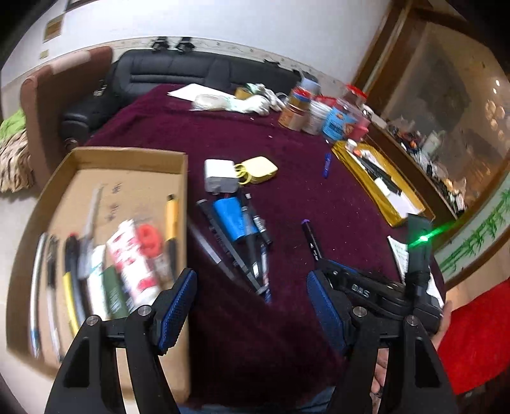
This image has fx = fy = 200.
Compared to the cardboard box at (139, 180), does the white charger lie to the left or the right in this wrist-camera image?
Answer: right
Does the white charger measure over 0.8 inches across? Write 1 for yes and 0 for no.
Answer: 1
